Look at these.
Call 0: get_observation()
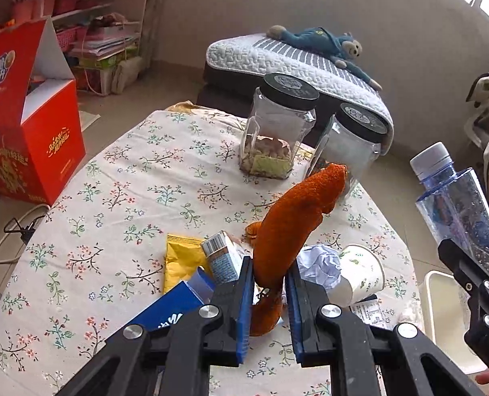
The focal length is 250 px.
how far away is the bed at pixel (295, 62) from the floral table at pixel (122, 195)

0.559 metres

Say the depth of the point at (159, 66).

1.200 metres

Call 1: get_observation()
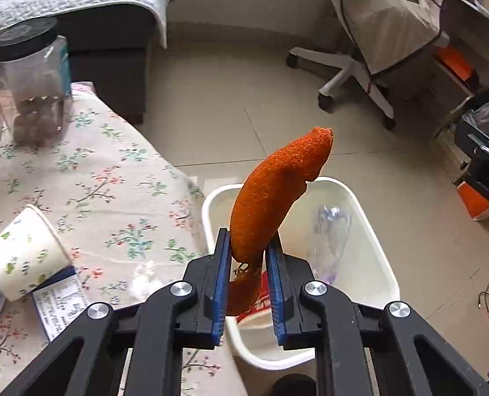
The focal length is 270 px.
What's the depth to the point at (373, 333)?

0.067 metres

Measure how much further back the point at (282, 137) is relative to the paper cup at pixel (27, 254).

0.652 metres

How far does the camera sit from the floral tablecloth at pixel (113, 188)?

0.294 metres

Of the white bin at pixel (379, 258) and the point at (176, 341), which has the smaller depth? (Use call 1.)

the point at (176, 341)

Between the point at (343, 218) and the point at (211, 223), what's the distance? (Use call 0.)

0.225 metres

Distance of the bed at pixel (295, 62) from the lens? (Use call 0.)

0.610 metres

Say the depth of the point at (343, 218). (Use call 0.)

0.408 metres

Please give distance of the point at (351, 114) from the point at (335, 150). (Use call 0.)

0.065 metres

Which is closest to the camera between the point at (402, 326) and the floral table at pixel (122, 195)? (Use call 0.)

the point at (402, 326)

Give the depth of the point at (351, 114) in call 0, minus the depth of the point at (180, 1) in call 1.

-0.556 metres

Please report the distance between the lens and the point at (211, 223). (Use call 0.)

0.346 metres

